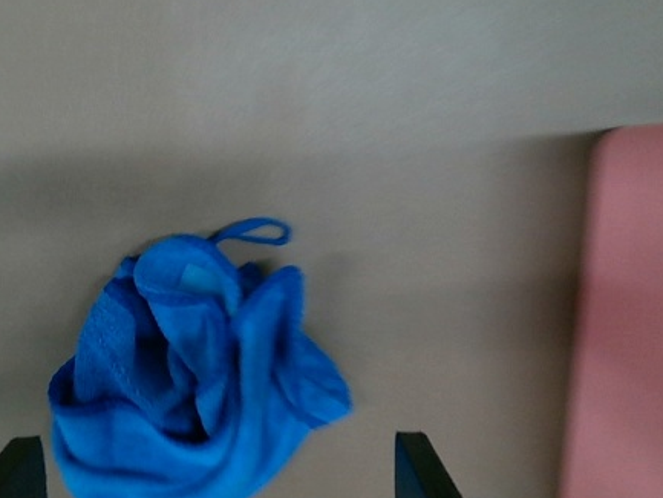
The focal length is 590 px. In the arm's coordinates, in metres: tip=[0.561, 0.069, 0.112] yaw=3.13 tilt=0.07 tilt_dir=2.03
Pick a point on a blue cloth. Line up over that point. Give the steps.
Blue cloth: pixel (192, 386)
Where the gripper would land: (225, 338)
Offset right in the picture ~ -0.015 m
Offset up in the picture ~ -0.023 m
Picture right, in the arm's axes = (cos(yaw), sin(yaw)) = (cos(3.13), sin(3.13)) = (-1.000, 0.012)
Picture up, in the arm's axes = (-sin(yaw), cos(yaw)) = (-0.012, -1.000)
Move = offset right * picture right + offset up * picture up = -0.015 * (-1.000, 0.012) + (-0.023) * (-0.012, -1.000) = (0.015, 0.023) m
Goal = tip + move = (0.561, 0.069) + (0.015, 0.023) = (0.576, 0.092) m
Distance to move = sqrt(0.015**2 + 0.023**2) = 0.027 m
Lined up before moving (within 0.02 m)? 0.027 >= 0.02, so no
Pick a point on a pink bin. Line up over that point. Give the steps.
Pink bin: pixel (656, 434)
Where the gripper would land: (225, 338)
Offset right in the picture ~ 0.171 m
Offset up in the picture ~ -0.036 m
Picture right, in the arm's axes = (cos(yaw), sin(yaw)) = (cos(3.13), sin(3.13)) = (-1.000, 0.012)
Picture up, in the arm's axes = (-sin(yaw), cos(yaw)) = (-0.012, -1.000)
Move = offset right * picture right + offset up * picture up = 0.171 * (-1.000, 0.012) + (-0.036) * (-0.012, -1.000) = (-0.171, 0.038) m
Goal = tip + move = (0.561, 0.069) + (-0.171, 0.038) = (0.390, 0.107) m
Distance to move = sqrt((-0.171)**2 + 0.038**2) = 0.175 m
Lined up before moving (within 0.02 m)? 0.175 >= 0.02, so no
